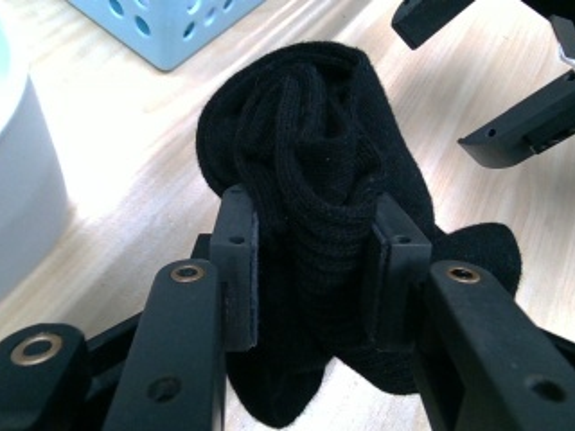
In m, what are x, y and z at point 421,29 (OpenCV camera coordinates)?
(0.067, -0.093, 0.197)

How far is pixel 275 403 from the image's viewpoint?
9.5 centimetres

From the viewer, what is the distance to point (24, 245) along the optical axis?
117 millimetres

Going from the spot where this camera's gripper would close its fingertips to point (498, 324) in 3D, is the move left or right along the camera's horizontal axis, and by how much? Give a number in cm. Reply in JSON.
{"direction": "right", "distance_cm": 2.3}

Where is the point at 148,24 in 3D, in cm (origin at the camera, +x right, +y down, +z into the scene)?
(-6.0, -8.3, 16.6)

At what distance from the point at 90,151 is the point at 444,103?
20.5 cm

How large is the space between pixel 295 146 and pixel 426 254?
35 millimetres

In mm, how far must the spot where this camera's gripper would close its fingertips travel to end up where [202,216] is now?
71

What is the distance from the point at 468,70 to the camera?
26.7 cm

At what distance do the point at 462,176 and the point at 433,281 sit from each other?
0.591 ft

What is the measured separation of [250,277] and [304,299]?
0.019 m

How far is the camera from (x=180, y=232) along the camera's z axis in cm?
16.2

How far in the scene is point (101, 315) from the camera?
141 mm

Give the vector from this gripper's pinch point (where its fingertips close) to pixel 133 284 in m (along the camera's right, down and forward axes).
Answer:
(-0.066, 0.025, 0.037)

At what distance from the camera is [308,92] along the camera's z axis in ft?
0.297

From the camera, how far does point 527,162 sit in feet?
0.816

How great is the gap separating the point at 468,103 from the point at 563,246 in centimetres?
10.3

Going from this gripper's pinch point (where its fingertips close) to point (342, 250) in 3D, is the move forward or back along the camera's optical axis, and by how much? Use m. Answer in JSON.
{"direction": "back", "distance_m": 0.031}

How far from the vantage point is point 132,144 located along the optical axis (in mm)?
171

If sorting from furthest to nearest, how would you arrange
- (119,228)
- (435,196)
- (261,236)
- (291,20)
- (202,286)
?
(291,20), (435,196), (119,228), (261,236), (202,286)

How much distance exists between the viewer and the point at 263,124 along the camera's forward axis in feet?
0.307

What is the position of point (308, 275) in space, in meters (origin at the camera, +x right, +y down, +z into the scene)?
(0.004, 0.013, 0.085)

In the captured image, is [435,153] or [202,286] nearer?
[202,286]

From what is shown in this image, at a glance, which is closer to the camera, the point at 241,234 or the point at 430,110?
the point at 241,234

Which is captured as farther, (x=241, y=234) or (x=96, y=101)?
(x=96, y=101)

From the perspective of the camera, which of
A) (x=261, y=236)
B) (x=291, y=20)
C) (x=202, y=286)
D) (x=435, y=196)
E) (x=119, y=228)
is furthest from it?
(x=291, y=20)

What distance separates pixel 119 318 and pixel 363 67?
0.392 feet
